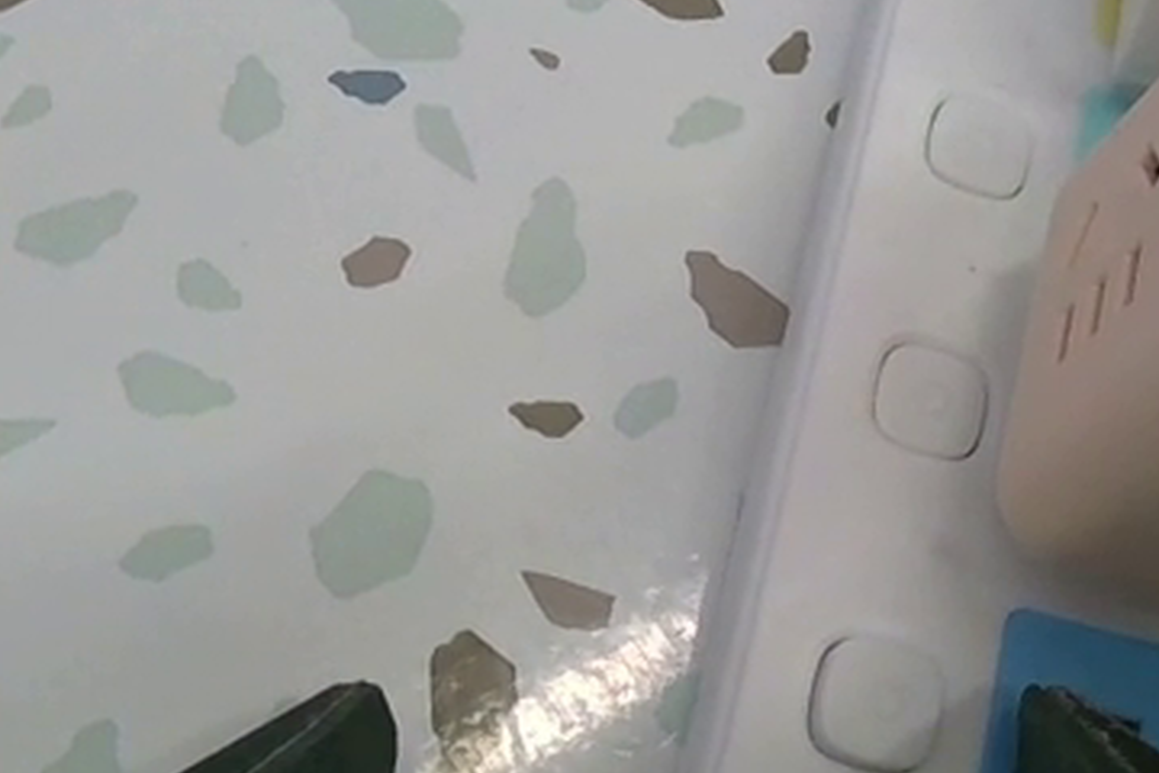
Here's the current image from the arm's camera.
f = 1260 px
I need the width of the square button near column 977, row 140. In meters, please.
0.015 m.
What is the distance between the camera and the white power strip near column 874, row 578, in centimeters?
15.4 cm.
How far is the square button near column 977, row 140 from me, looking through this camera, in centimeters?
17.9 cm.
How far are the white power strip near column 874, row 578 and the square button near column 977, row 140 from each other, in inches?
2.7 in.
